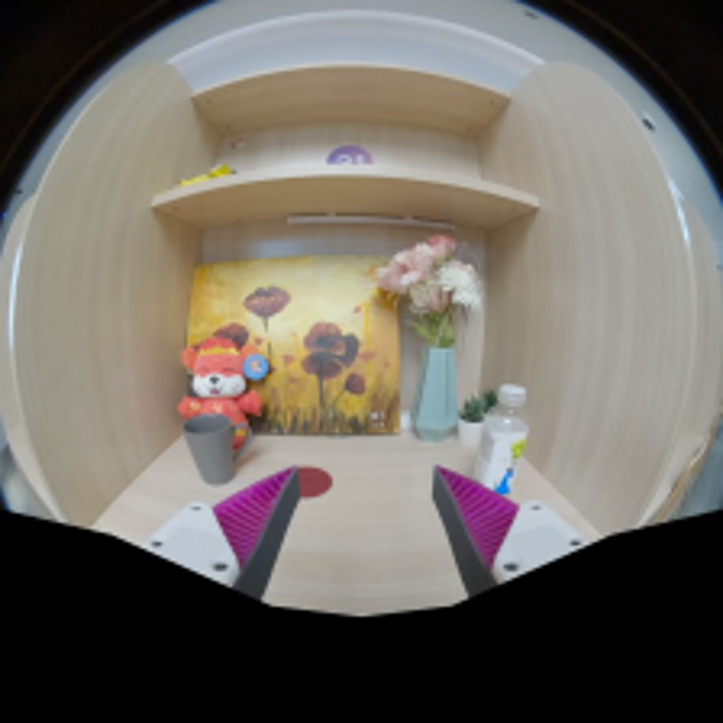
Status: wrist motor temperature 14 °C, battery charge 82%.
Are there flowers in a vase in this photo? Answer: Yes, a pale blue-green vase holds pink and white flowers.
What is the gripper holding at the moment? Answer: Nothing, its jaws are open.
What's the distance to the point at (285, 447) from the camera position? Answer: 55.2 centimetres
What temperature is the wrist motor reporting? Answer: The wrist motor is reporting 14 °C.
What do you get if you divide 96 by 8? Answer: Dividing 96 by 8 gives 12.
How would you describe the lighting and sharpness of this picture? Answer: The scene is evenly and brightly lit, but the image is a little soft with fisheye distortion.
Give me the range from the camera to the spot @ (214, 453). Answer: 37.5 centimetres
